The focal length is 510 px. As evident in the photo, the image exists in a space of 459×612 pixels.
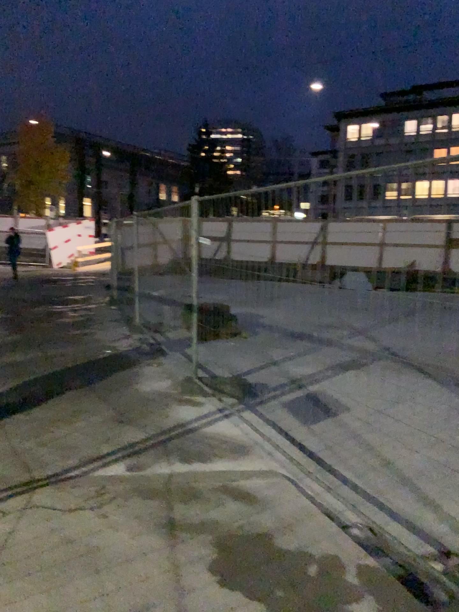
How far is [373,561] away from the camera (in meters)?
2.45

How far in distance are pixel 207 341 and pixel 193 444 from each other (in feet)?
3.69

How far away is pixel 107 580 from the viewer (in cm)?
224

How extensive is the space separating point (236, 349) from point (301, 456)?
0.99 metres

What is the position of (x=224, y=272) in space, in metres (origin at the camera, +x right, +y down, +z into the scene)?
(-0.03, -0.23, 4.43)

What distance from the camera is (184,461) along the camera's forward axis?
357cm

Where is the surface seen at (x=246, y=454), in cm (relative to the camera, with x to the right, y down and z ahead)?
(13, 113, 370)

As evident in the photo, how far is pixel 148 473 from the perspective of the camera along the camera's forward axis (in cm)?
337

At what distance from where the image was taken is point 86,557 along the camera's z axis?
2.41 meters

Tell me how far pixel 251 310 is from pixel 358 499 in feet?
5.04

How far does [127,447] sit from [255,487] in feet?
3.72

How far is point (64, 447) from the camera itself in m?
3.80

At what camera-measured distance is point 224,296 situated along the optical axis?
438 cm

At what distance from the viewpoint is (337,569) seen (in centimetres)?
237

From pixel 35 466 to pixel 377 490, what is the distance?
227 cm

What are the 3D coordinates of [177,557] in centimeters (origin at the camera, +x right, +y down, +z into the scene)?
(-25, 123, 243)

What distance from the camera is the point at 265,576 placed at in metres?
2.29
